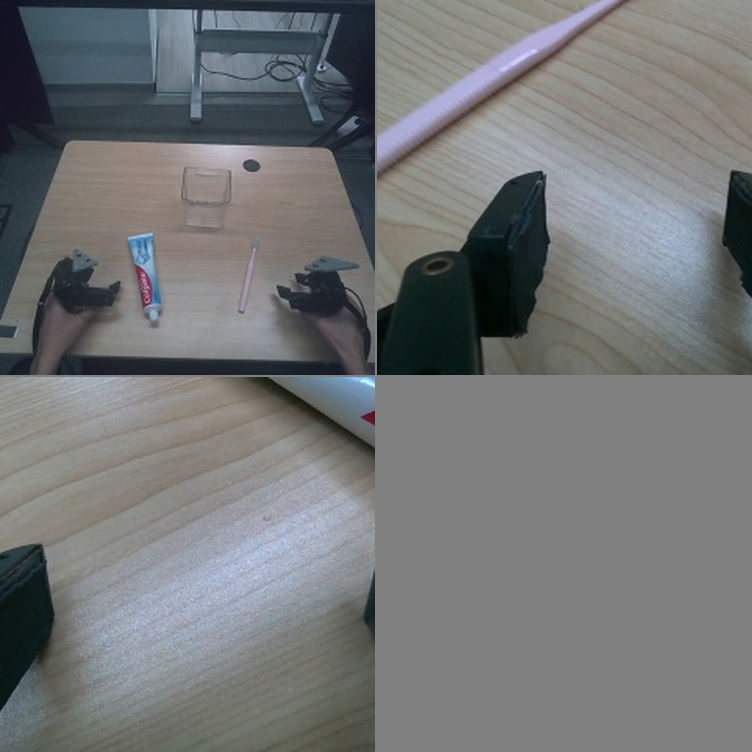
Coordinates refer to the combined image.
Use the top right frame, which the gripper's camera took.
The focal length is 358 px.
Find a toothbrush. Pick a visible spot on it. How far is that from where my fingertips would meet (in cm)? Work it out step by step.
Where the fingertips would meet: pixel (632, 205), depth: about 11.2 cm
Toothbrush: pixel (461, 96), depth: about 14.5 cm
Ahead = object depth - fingertip depth = 14.5 - 11.2 = 3.3 cm
Right of the fingertips: about -6.7 cm
Down from the fingertips: about -4.2 cm
Distance = sqrt(ahead^2 + right^2 + down^2) = sqrt(3.3^2 + (-6.7)^2 + (-4.2)^2) = 8.6 cm
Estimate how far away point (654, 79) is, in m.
0.143
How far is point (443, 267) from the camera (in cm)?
6.7
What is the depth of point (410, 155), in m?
0.139
